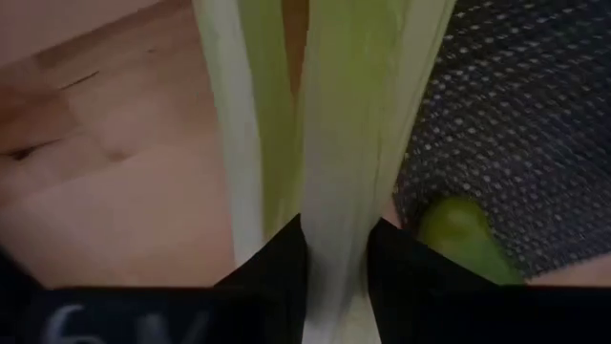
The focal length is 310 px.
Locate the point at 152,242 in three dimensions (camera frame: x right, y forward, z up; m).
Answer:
(-0.075, 0.149, -0.033)

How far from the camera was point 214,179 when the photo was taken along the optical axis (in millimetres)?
136

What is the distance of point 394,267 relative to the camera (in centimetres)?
7.3

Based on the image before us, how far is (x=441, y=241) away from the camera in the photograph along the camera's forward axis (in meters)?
0.14

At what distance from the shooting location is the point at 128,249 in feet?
0.49

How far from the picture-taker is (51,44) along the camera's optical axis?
0.349 ft

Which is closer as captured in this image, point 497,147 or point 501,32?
point 501,32

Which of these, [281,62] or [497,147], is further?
[497,147]

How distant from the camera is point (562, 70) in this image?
5.05 inches

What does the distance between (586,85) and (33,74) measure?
221mm

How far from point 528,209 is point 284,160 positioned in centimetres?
13.5

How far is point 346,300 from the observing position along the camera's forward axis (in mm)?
90

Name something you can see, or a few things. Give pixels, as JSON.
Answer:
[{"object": "white-green leek", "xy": [329, 125]}]

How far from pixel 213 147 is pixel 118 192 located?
0.157 ft

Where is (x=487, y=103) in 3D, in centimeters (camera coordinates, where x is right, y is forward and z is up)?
(7.7, 13.2, 3.1)

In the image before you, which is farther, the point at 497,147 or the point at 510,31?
the point at 497,147

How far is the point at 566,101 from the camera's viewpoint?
13.5 cm

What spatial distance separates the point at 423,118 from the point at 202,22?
9.4 centimetres
